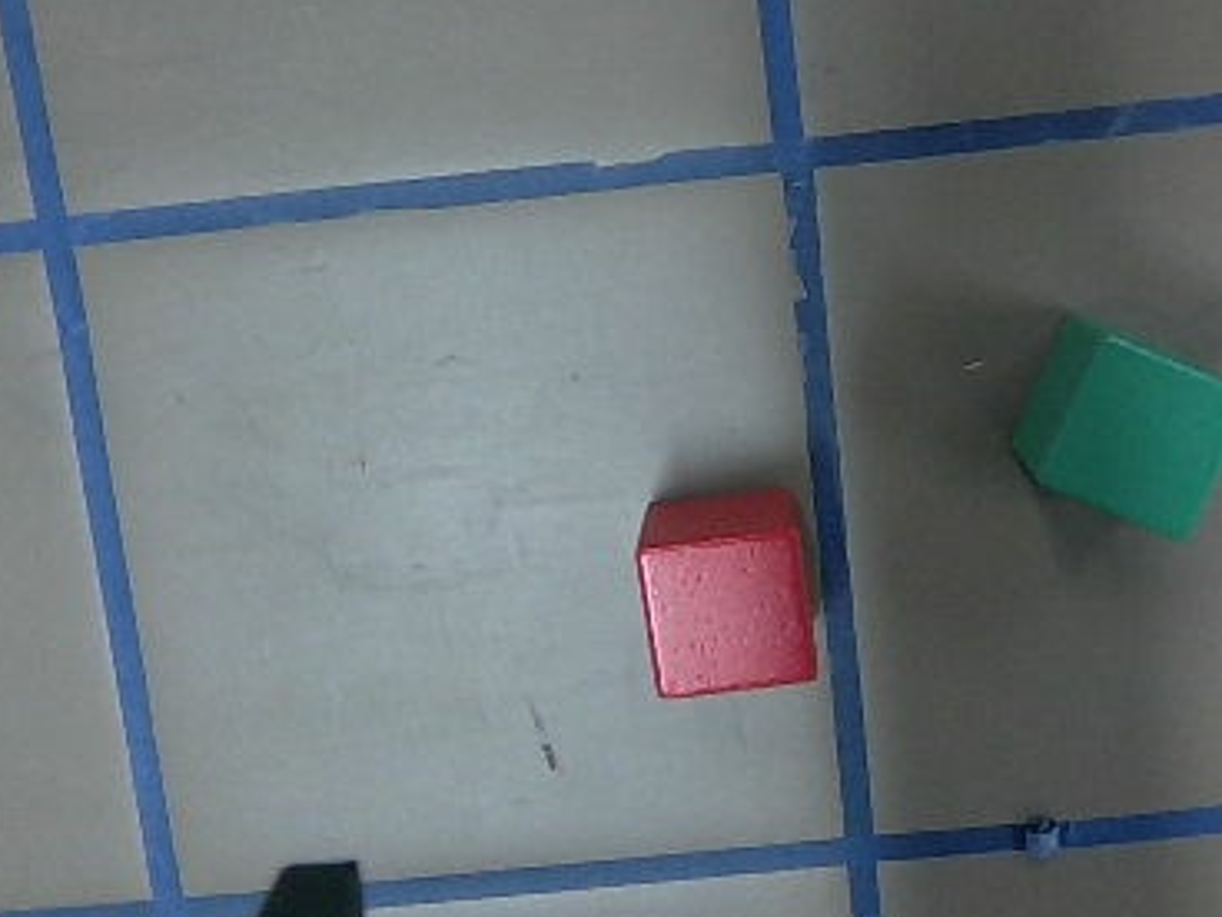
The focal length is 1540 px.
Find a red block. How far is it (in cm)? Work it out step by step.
Pixel: (718, 559)
Endpoints: (714, 496), (737, 687)
Apparent size = sqrt((737 - 714)^2 + (687 - 496)^2) = 192 px
Real size: about 6.2 cm
Depth = focal length * real size / apparent size = 1540 * 6.2 / 192 = 49.7 cm
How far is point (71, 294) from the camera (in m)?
0.500
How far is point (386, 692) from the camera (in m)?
0.522
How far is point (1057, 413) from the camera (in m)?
0.463
